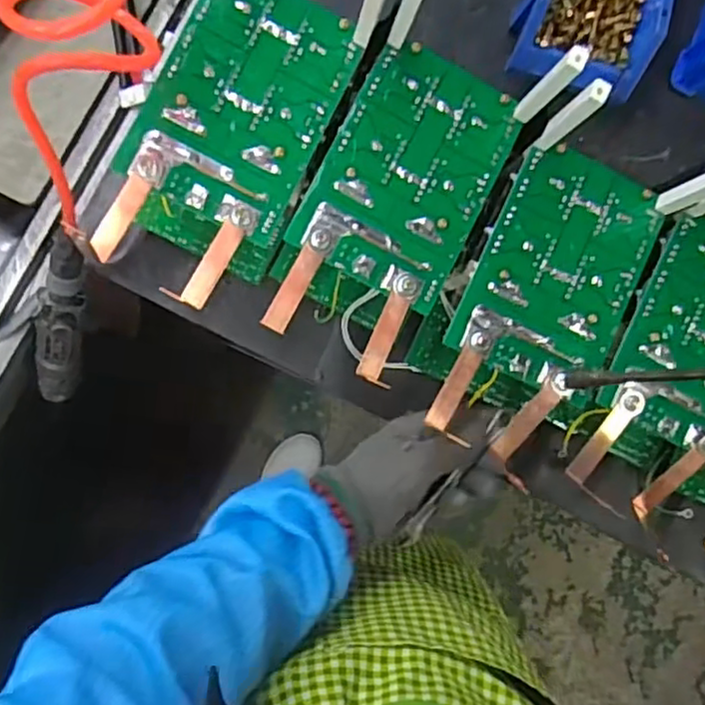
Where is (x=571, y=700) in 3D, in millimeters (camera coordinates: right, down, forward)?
(437, 694, 1324)

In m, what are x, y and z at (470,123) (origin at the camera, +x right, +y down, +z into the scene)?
(0.083, -0.160, 0.463)

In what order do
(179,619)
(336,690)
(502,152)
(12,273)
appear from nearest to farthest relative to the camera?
(179,619)
(336,690)
(502,152)
(12,273)

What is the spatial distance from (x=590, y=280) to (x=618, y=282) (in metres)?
0.021

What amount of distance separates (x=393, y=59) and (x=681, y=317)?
0.274 meters

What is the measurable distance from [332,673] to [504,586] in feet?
3.333

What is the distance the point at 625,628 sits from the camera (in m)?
1.343

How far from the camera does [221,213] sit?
43.7 centimetres

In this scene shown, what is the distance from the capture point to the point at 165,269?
557 mm

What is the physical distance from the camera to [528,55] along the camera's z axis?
0.567 meters

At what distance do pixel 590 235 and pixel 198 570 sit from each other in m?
0.342

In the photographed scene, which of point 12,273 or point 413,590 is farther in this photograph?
point 12,273

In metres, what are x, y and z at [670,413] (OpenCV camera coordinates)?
(0.226, 0.044, 0.472)

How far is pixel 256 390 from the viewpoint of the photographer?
126.0 centimetres

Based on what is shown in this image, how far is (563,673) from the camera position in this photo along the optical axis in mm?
1326

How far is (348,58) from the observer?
0.453 m

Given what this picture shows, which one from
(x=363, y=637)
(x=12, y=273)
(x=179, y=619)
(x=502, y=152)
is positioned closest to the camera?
(x=179, y=619)

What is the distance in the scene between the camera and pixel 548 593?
4.361 feet

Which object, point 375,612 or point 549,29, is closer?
point 375,612

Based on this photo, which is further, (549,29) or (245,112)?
(549,29)

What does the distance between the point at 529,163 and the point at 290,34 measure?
0.186 meters

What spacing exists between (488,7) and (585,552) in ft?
3.524

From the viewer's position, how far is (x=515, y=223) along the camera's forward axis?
1.521 feet
